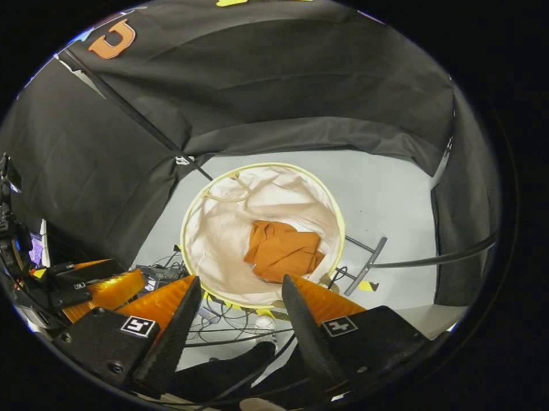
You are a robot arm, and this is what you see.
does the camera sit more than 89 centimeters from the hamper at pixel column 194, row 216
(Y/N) N.
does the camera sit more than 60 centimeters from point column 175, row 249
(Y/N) Y.
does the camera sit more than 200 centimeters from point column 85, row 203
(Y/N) N.
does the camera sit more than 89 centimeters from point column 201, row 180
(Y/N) Y.
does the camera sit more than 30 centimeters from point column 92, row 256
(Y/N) Y.
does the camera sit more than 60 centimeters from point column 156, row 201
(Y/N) Y.
